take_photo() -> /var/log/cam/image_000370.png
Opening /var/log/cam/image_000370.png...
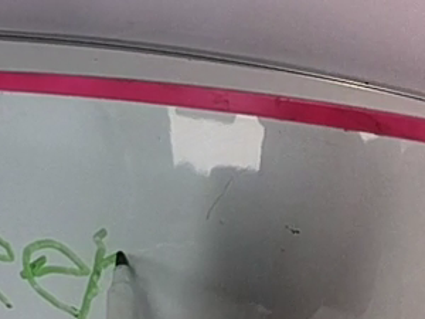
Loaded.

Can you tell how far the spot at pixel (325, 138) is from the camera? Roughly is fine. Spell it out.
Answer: thirteen centimetres
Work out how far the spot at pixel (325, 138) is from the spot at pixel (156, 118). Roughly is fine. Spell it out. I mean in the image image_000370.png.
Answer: five centimetres
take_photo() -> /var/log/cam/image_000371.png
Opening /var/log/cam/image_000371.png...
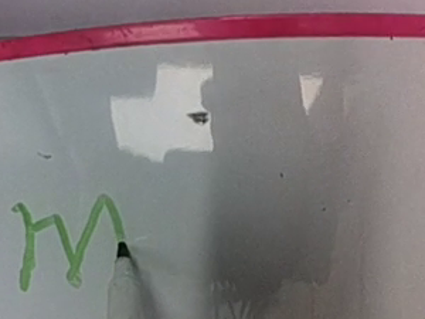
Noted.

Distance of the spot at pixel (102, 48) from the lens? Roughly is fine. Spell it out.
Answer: thirteen centimetres
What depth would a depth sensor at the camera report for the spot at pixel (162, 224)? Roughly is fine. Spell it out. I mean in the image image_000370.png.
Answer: thirteen centimetres
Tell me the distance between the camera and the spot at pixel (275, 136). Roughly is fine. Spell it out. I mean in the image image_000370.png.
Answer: thirteen centimetres
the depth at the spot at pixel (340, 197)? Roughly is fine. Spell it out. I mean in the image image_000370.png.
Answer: thirteen centimetres
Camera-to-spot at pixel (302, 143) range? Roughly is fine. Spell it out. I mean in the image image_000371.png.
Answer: thirteen centimetres
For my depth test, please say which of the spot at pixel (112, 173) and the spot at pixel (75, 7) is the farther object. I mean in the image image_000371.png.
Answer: the spot at pixel (75, 7)
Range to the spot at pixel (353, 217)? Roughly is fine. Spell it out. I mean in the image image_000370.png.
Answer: thirteen centimetres
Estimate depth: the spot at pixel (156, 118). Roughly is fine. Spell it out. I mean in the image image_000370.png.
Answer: thirteen centimetres
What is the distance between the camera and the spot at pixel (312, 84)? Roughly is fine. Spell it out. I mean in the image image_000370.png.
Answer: fifty-three centimetres
